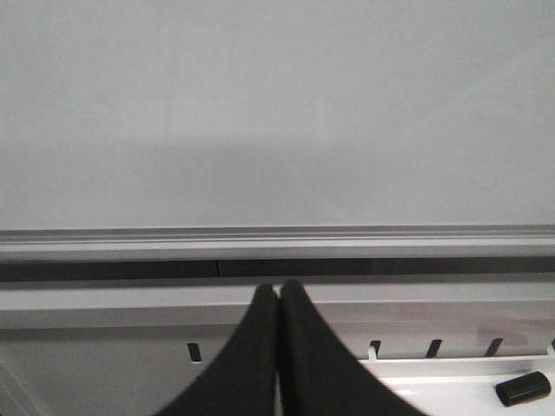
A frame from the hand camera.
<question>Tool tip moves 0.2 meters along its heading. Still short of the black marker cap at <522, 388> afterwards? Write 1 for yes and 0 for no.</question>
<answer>0</answer>
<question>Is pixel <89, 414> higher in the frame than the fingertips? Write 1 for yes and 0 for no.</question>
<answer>0.</answer>
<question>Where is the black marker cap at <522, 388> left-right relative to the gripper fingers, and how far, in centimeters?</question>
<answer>Approximately 15.7 centimeters right.</answer>
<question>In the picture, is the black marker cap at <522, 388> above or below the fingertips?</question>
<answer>The black marker cap at <522, 388> appears below the fingertips in the picture.</answer>
